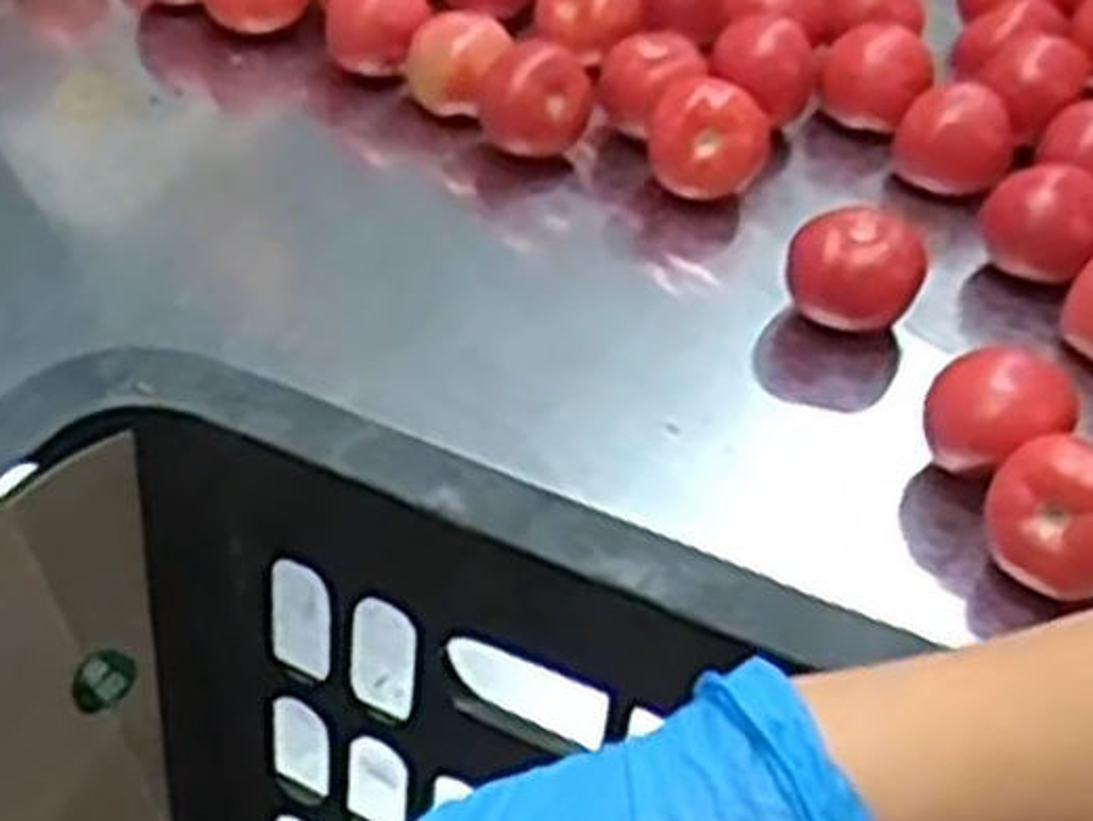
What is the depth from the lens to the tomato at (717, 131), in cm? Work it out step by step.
Opposite edges: (709, 74), (709, 203)
Actual size across the line of sight ≈ 7.3 cm
Size in pixels = 203 − 74 = 129 px
Focal length ≈ 1680 px
Depth = focal length × actual size / size in pixels = 1680 × 7.3 / 129 = 95.1 cm
